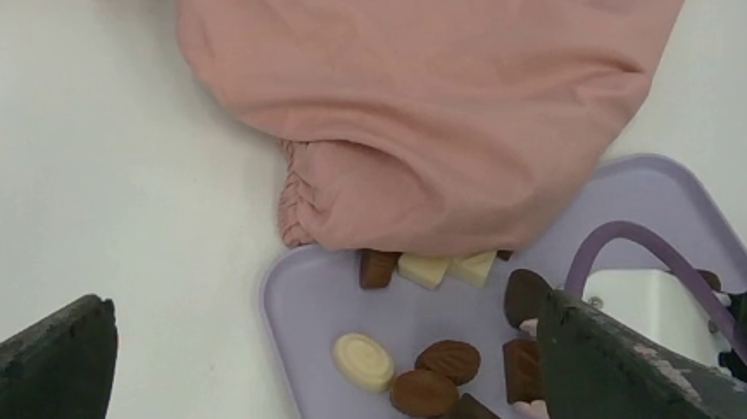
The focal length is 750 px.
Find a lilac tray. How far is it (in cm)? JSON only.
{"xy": [644, 190], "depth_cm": 50.0}
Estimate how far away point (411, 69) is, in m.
0.47
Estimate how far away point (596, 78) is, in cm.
49.2
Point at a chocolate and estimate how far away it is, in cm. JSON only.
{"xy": [452, 357], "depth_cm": 41.1}
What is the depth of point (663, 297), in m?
0.30
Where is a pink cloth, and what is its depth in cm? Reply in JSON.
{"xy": [426, 21], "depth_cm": 48.9}
